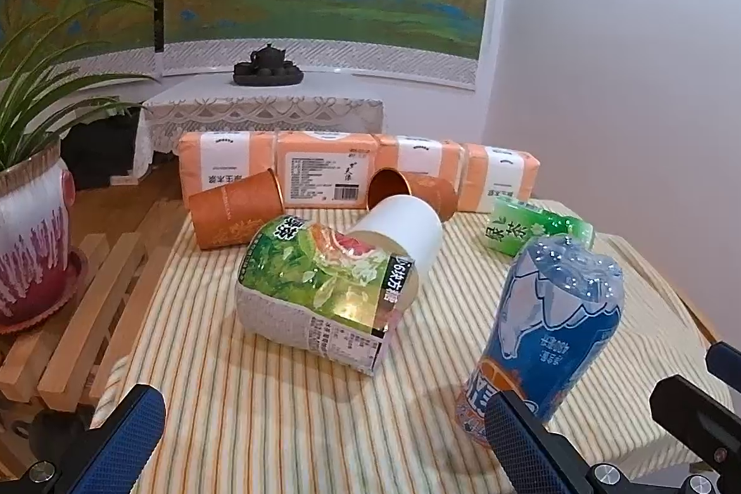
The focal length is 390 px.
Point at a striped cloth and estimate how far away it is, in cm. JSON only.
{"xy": [286, 455], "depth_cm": 20.7}
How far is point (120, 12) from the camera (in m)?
1.292
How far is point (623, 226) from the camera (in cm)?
94.2
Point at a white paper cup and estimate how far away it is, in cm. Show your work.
Position in the image: (403, 226)
Edge pixels: (376, 206), (431, 268)
Span in the image = sqrt((431 - 376)^2 + (268 - 206)^2) = 83 px
True span ≈ 6.6 cm
Depth = focal length * true span / span in the image = 390 * 6.6 / 83 = 31.0 cm
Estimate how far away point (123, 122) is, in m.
1.221
